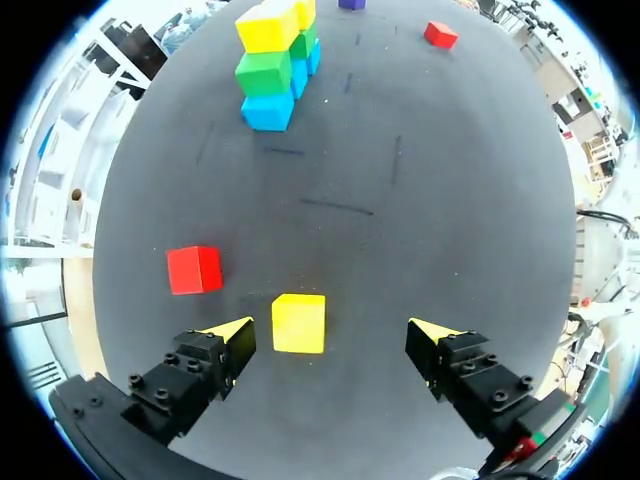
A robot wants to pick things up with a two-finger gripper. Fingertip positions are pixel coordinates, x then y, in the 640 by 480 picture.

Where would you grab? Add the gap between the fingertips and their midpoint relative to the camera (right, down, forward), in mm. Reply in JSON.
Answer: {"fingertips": [[265, 315], [341, 318]], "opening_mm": 52, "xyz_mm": [-18, 49, 135]}

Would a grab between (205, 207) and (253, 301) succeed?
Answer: No

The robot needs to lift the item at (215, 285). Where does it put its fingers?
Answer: [[168, 243], [242, 310]]

